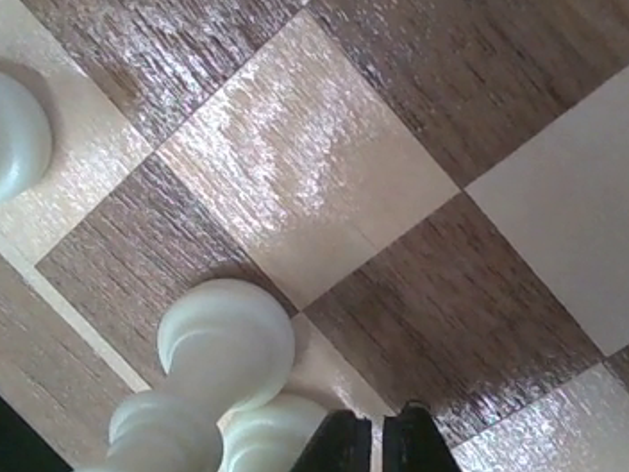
Query: For this image, determine the depth of the surface at (x=399, y=190). Measure in m. Roughly is fine.
Result: Roughly 0.09 meters.
Query: Estimate the distance that separates the surface at (x=399, y=190) and the surface at (x=306, y=435). Measure in m. Roughly is fine.
Result: My estimate is 0.04 meters.
Query: Report the depth value at the surface at (x=563, y=303). Measure in m. Roughly is fine.
Result: I'd say 0.09 meters.
Query: So how far away from us is the surface at (x=177, y=213) in this picture (m)? Roughly is fine.
Result: Around 0.10 meters.
